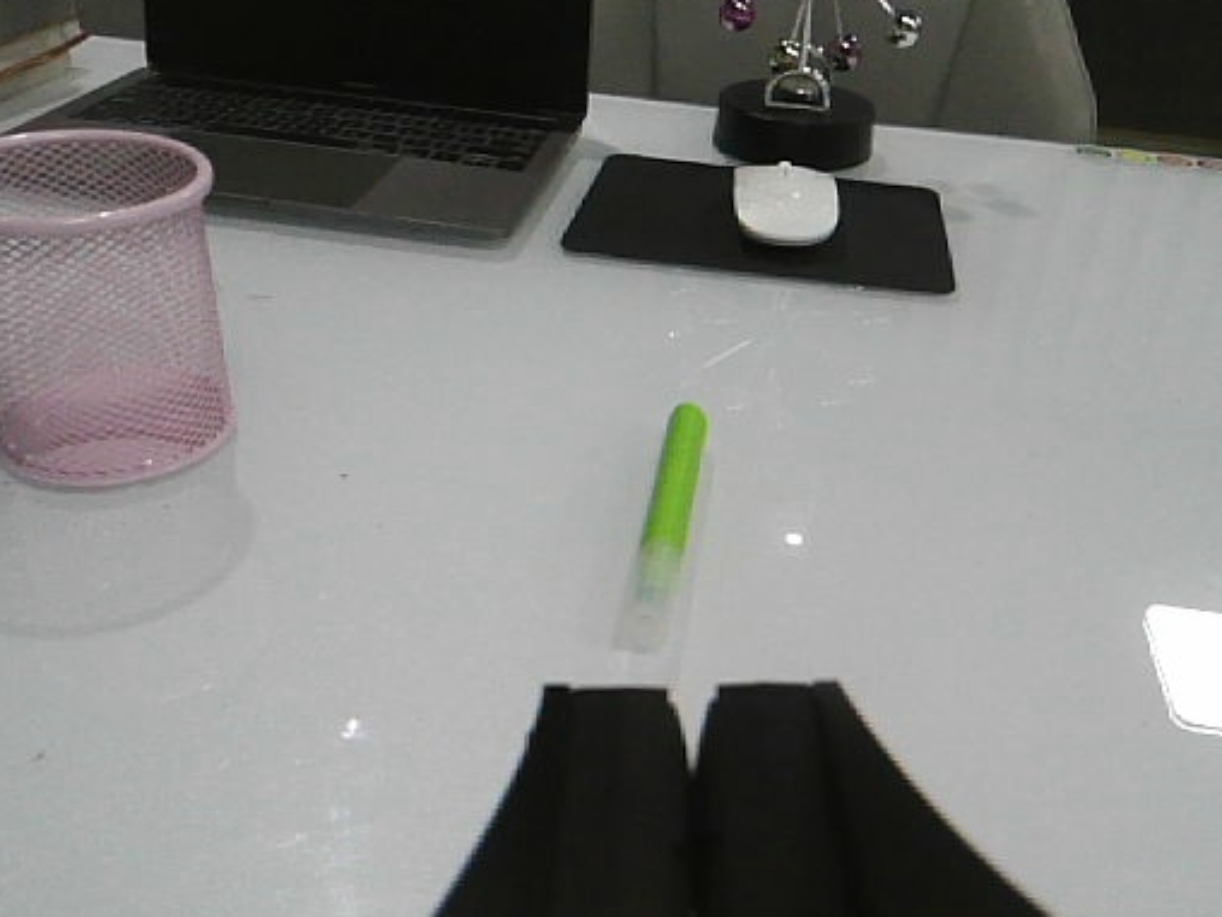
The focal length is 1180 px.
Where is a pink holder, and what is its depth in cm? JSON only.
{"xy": [73, 229], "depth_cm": 36.1}
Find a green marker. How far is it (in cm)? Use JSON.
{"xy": [667, 525], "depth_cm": 40.2}
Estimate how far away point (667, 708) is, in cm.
11.3
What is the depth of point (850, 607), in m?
0.390
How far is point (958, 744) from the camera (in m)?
0.341
